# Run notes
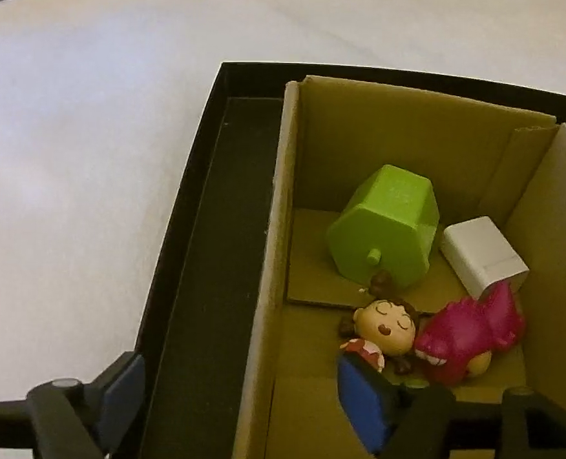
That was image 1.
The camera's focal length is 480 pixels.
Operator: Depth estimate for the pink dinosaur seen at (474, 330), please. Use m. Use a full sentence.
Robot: The range from the camera to the pink dinosaur seen at (474, 330) is 0.219 metres.
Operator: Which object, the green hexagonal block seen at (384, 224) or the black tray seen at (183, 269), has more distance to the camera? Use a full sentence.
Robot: Comparing the green hexagonal block seen at (384, 224) with the black tray seen at (183, 269), the object at greater depth is the black tray.
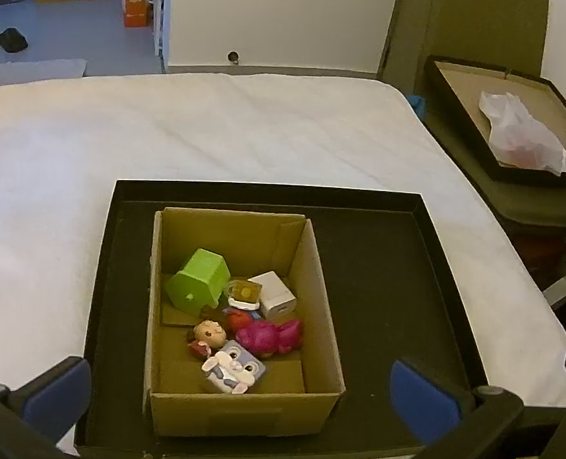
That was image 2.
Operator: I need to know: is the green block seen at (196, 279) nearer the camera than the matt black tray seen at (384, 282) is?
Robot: yes
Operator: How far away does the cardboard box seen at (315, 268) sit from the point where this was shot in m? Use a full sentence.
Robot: From the lens, the cardboard box seen at (315, 268) is about 0.453 metres away.
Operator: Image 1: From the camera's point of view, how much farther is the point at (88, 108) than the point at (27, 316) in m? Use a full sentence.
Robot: Along the depth axis, the point at (88, 108) lies beyond the point at (27, 316) by 0.142 metres.
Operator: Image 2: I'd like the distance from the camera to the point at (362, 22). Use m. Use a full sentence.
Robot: The point at (362, 22) appears at a camera distance of 1.890 metres.
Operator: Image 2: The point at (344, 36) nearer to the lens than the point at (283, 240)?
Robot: no
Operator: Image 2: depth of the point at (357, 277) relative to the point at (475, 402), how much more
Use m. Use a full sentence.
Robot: From the viewpoint, the point at (357, 277) is farther than the point at (475, 402) by approximately 0.484 metres.
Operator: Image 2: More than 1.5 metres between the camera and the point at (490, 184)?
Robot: no
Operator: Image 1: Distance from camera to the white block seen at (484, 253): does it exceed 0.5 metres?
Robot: no
